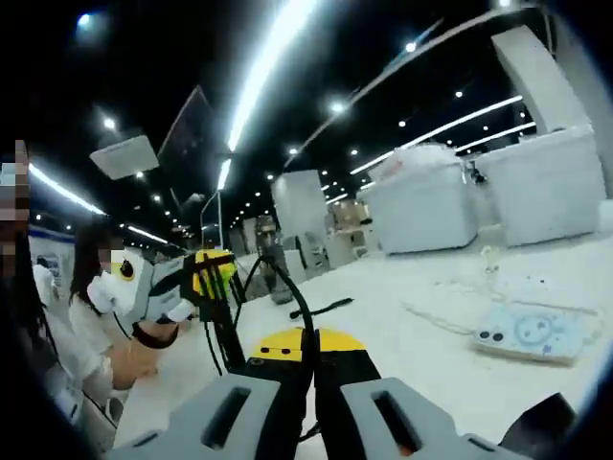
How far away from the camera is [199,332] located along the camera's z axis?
402mm

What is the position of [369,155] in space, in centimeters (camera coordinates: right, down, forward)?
(144.9, -207.1, 522.5)

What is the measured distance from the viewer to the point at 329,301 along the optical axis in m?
0.469

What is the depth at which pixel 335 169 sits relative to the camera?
18.625 feet

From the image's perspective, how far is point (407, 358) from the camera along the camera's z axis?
0.186m

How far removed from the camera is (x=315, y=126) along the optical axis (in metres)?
3.639

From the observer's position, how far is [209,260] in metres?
0.189

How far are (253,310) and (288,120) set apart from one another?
353.3cm

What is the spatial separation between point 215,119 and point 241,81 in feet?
6.223

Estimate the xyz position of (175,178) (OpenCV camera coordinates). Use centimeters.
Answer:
(-77.9, -28.5, 89.3)

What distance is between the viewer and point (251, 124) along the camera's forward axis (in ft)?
10.097

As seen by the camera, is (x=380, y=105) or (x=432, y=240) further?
(x=380, y=105)

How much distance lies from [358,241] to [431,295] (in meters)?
3.405

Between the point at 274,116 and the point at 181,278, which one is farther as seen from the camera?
the point at 274,116

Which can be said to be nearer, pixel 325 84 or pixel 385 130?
pixel 325 84

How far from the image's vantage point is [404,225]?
67.7 centimetres

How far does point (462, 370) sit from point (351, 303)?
30.3 centimetres

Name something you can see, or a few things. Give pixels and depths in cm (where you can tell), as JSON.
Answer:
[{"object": "white power strip", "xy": [532, 335]}, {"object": "white desktop", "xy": [412, 346], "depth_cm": 20.6}]
